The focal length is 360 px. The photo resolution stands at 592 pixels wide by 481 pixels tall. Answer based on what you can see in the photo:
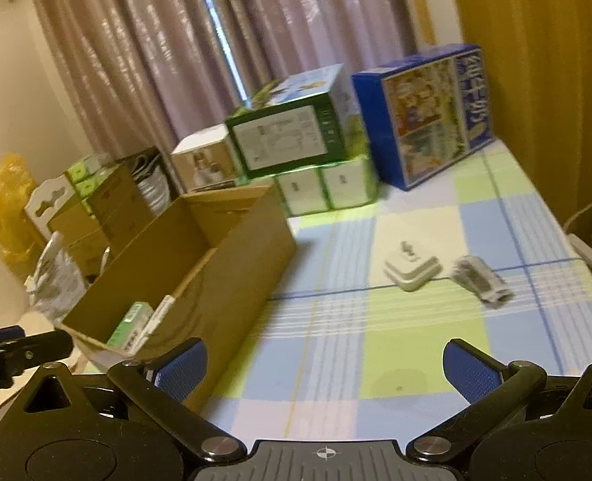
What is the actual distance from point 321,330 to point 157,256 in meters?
0.329

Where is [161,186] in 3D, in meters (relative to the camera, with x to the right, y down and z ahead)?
(-0.685, -0.278, 1.740)

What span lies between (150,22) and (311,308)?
5.441ft

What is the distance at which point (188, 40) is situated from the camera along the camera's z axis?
1473 mm

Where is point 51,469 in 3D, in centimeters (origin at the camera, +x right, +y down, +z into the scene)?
(-4.3, 3.8, 4.2)

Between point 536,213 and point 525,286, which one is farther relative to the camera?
point 536,213

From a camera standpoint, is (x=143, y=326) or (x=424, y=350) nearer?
(x=424, y=350)

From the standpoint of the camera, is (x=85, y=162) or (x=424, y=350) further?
(x=85, y=162)

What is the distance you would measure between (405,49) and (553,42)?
0.890 metres

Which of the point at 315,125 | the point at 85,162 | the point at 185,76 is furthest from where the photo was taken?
the point at 185,76

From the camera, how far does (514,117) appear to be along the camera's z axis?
706mm

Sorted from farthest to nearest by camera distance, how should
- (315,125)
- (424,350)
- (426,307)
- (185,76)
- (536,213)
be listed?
1. (185,76)
2. (315,125)
3. (536,213)
4. (426,307)
5. (424,350)

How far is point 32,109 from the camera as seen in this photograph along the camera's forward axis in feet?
5.114

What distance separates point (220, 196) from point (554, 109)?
78.9 centimetres

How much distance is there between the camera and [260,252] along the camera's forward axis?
52.9cm

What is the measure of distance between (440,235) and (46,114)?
217.5 centimetres

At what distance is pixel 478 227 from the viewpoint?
1.686ft

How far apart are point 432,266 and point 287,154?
1.080ft

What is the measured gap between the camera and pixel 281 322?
0.499m

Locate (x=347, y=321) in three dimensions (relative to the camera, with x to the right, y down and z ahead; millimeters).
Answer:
(67, 105, 461)

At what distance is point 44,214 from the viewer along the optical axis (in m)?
1.354

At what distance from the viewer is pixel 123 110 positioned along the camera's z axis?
176.5 cm

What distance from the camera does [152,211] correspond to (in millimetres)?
1703
